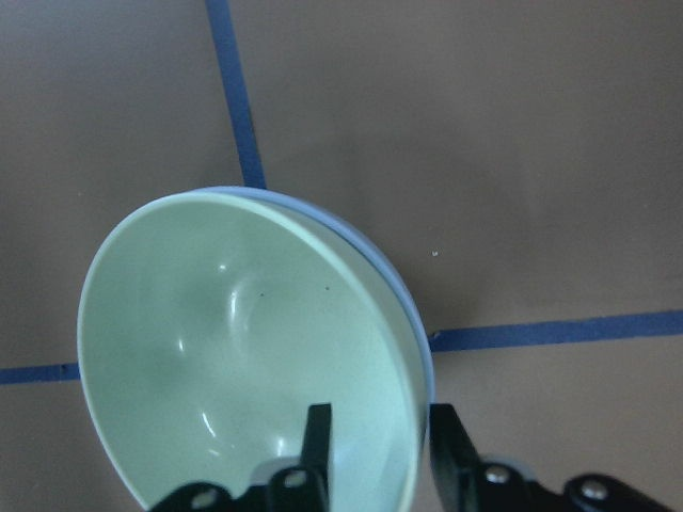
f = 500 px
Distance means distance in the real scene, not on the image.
Query: Give me the direct distance from the spot at pixel (576, 463) to the spot at pixel (402, 69).
Result: approx. 183 millimetres
Query: I'd like the distance from the camera to the spot at pixel (666, 330).
Result: approx. 193 millimetres
Query: What's the z-distance of the spot at pixel (75, 156) from the camera?
Result: approx. 247 millimetres
Query: What's the as-the-crow-flies distance from the spot at pixel (666, 330) to the spot at pixel (265, 241)?
Result: approx. 162 millimetres
Query: Tell me how far into the scene the spot at pixel (265, 241) sits, measured from the camera.
Result: approx. 203 millimetres
Query: How long would a straight line from the spot at pixel (513, 406) to the spot at pixel (10, 170) be?
Result: approx. 277 millimetres
Query: Need depth of the spot at pixel (576, 463) from the camera.
Result: approx. 215 millimetres
Query: If I'm looking through this camera, how far away is the spot at pixel (513, 406)?
Result: approx. 217 millimetres
